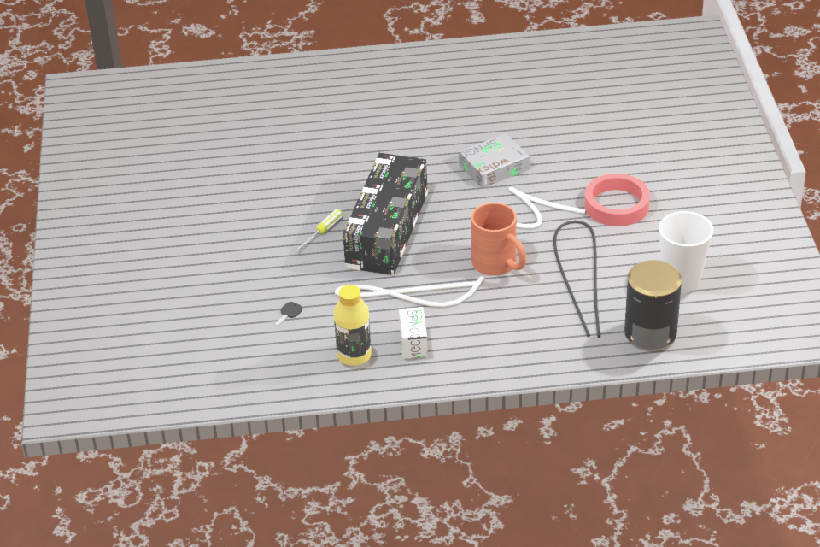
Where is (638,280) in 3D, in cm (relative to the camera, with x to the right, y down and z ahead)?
(31.4, 1.0, 253.3)

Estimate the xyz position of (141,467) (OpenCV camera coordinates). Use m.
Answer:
(-0.521, 0.377, 3.581)

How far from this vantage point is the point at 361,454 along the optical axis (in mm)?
3590

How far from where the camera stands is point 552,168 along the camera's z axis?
9.518ft

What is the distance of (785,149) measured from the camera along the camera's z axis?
3.86 metres

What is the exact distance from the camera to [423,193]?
2.83 meters

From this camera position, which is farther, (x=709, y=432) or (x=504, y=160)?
(x=709, y=432)

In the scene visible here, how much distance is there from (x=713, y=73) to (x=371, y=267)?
74.0 centimetres

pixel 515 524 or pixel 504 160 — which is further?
pixel 515 524

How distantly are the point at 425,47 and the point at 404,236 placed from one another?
53.0 cm

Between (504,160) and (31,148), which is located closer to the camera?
(504,160)

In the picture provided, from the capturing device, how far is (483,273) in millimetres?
2718

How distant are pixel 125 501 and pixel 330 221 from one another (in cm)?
97.8

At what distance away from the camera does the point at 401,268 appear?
107.64 inches

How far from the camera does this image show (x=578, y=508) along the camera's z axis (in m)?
3.47

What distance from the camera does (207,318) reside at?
2666 millimetres

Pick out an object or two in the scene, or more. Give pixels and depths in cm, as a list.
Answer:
- mug (495, 239): 267.0 cm

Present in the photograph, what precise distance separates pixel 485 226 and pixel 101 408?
24.62 inches
